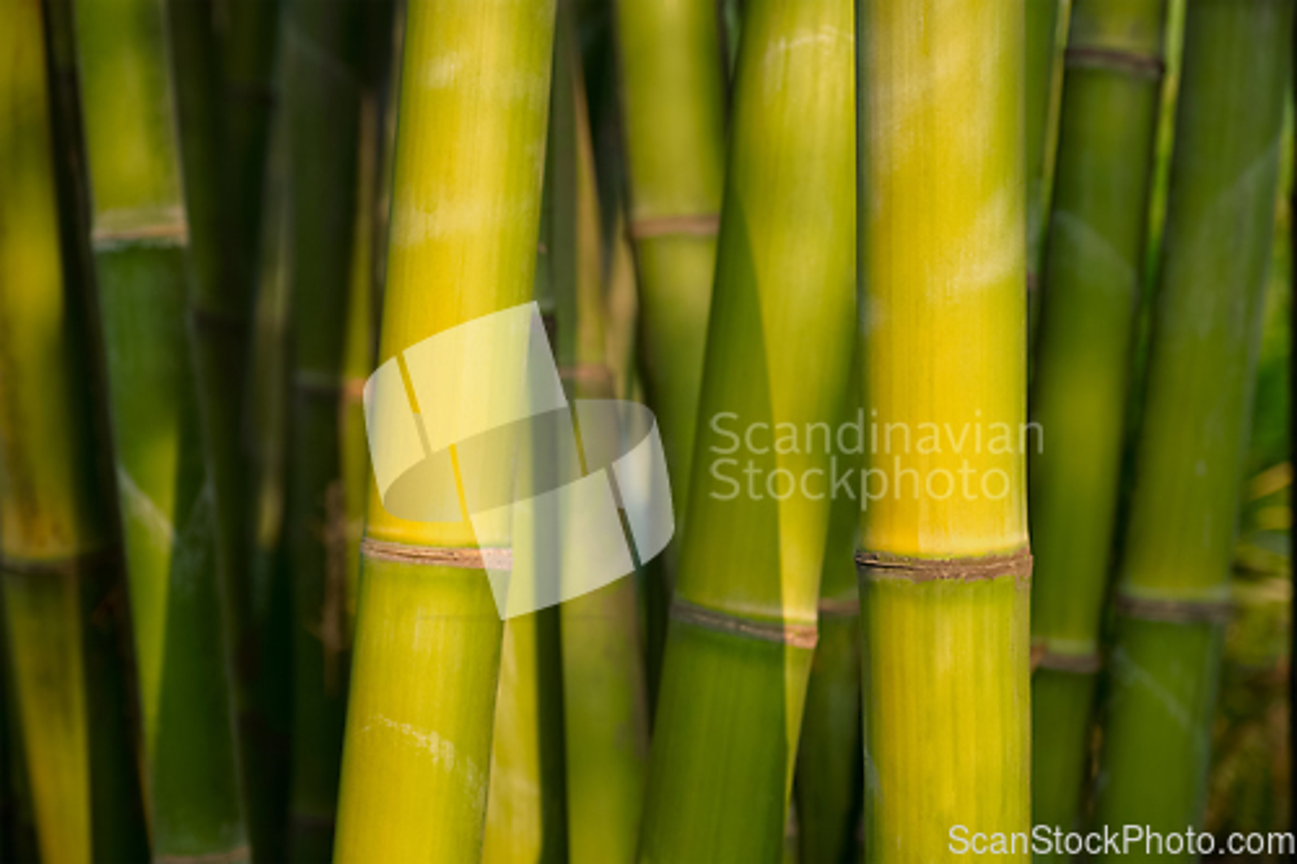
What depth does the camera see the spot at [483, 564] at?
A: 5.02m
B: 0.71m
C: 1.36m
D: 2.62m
B
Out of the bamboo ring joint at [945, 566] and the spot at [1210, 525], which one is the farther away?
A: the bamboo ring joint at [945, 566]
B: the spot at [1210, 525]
B
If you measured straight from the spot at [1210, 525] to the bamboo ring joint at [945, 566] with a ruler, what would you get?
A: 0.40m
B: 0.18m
A
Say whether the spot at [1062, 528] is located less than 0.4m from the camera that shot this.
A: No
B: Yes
A
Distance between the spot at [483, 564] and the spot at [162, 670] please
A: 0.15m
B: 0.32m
B
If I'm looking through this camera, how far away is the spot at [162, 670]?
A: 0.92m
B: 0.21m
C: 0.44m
A
